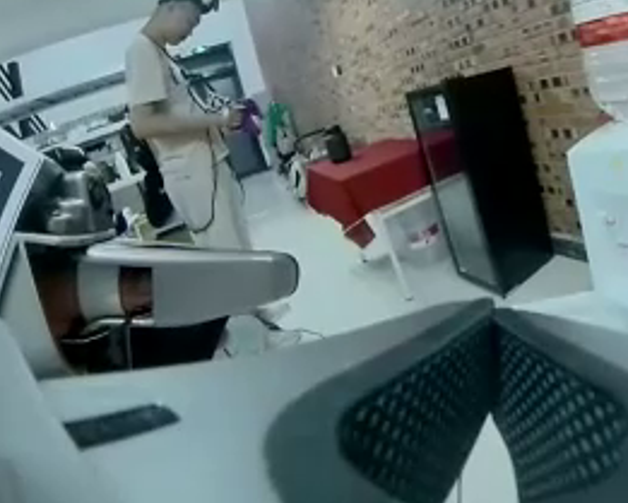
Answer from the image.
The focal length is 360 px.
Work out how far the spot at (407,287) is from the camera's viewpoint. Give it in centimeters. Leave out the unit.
190.0
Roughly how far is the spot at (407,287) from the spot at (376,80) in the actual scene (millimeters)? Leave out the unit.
1693
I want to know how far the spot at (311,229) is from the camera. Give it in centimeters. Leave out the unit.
356.8
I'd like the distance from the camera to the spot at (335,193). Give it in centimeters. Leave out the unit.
177.2
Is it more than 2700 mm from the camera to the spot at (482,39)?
no
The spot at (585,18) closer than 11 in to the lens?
no
